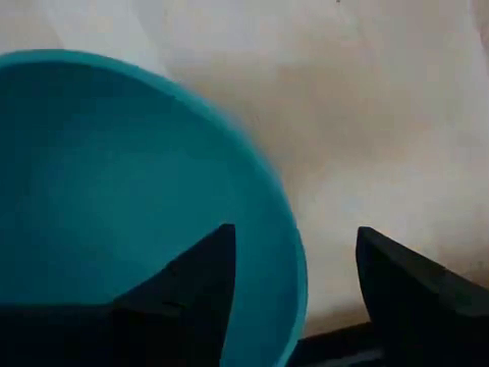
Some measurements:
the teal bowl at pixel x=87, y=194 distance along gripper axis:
6.6 cm
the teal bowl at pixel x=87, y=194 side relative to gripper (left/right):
Left
